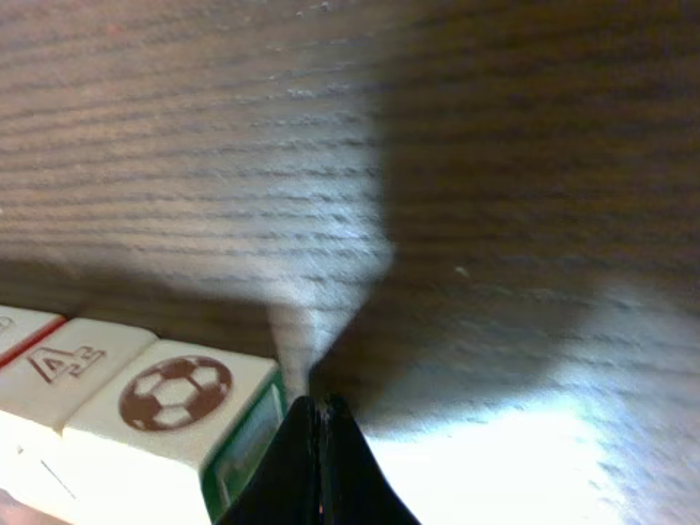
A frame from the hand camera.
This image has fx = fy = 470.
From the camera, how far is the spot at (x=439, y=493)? 9.7 cm
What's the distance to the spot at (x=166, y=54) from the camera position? 7.3 cm
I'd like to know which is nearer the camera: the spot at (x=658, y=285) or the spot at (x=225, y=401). the spot at (x=658, y=285)
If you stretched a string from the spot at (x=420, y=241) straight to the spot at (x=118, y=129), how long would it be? 5.7 cm
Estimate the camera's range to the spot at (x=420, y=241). 7.4 cm
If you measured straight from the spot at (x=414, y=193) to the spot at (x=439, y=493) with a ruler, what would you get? 6.4 cm
